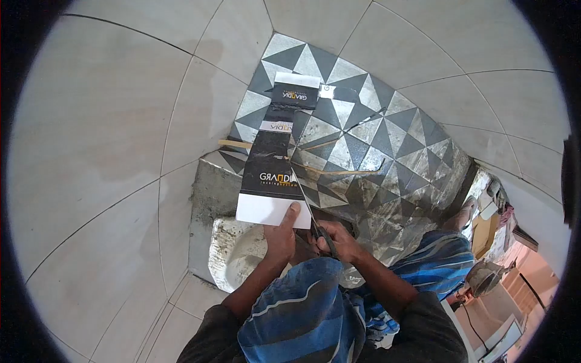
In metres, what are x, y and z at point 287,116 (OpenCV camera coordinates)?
(-0.020, -0.230, 0.621)

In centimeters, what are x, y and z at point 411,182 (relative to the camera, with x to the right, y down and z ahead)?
(51.4, -0.2, 69.2)

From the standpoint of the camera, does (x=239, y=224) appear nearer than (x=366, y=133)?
Yes

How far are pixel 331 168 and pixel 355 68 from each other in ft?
1.290

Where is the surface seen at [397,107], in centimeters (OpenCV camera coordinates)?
(40.3, -28.8, 59.4)

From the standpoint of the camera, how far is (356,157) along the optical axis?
669 mm

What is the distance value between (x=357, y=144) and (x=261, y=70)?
444mm

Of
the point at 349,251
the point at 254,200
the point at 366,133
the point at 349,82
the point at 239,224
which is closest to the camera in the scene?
the point at 349,251

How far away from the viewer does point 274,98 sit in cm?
59.4

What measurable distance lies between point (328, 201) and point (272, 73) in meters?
0.478

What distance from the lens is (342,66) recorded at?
556 mm

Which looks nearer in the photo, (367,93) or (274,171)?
(274,171)

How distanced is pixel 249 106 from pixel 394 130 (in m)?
0.550

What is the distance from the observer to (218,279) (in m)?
0.618

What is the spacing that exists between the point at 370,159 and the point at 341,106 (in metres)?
0.226

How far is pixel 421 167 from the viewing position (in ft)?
2.185

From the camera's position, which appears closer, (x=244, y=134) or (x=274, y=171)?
(x=274, y=171)

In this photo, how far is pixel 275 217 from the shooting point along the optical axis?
0.369 meters

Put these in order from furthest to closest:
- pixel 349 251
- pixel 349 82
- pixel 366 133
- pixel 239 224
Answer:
pixel 366 133, pixel 349 82, pixel 239 224, pixel 349 251

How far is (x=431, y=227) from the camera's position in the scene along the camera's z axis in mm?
765

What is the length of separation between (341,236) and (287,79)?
0.530 m

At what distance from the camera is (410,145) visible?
2.098 feet

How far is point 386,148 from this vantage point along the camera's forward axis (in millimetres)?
650
